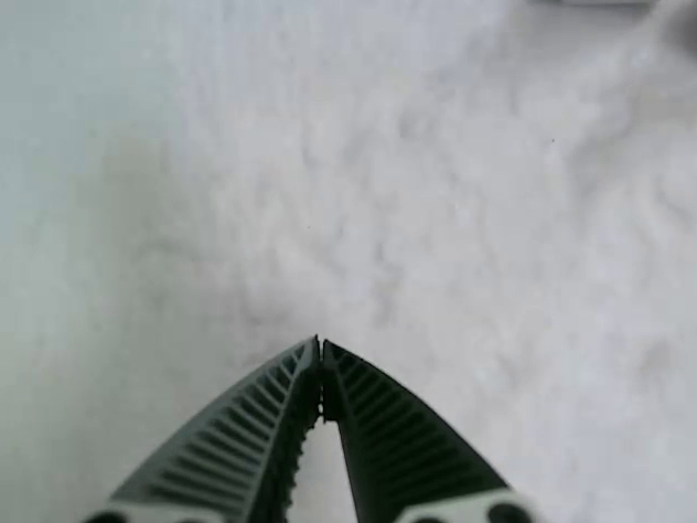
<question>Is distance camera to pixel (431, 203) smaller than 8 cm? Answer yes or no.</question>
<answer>No.</answer>
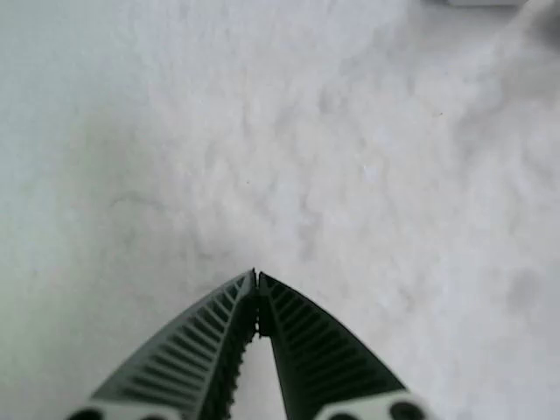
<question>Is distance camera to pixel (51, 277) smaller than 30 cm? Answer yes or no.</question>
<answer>Yes.</answer>
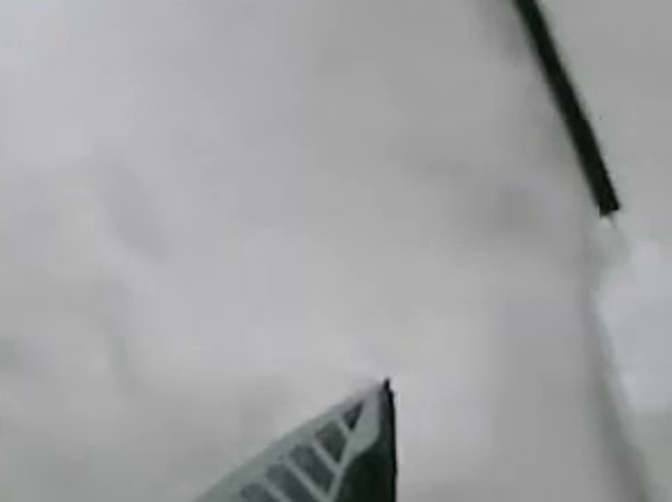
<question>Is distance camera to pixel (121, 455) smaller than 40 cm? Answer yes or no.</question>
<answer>Yes.</answer>
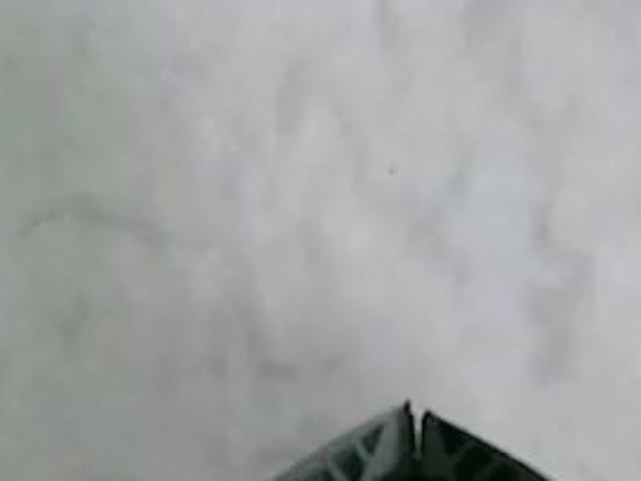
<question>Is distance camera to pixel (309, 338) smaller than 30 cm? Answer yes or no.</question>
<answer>Yes.</answer>
